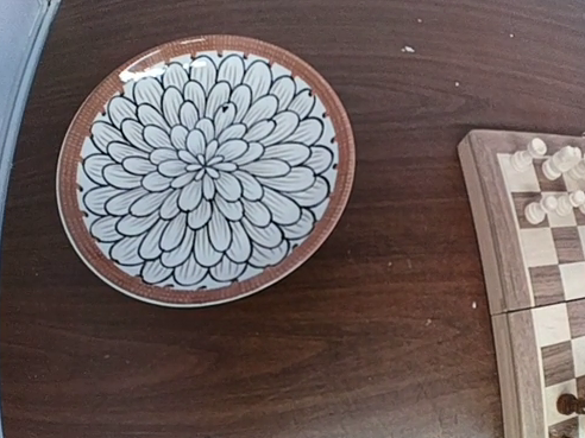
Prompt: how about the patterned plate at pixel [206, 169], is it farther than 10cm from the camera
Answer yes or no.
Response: yes

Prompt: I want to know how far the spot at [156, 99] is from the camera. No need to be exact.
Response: The photo places the spot at [156, 99] at a depth of 30cm.

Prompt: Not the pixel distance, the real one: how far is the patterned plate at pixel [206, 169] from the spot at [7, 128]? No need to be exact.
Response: The spot at [7, 128] lies at a distance from the patterned plate at pixel [206, 169] of about 22cm.

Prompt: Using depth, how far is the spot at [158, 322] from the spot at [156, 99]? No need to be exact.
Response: In the real scene, the spot at [158, 322] and the spot at [156, 99] are separated by 17cm, point to point.

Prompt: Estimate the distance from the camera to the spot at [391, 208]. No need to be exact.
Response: The camera is separated from the spot at [391, 208] by 29cm.

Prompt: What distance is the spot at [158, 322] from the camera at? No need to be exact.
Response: From the viewpoint of this photo, the spot at [158, 322] is 26cm away.

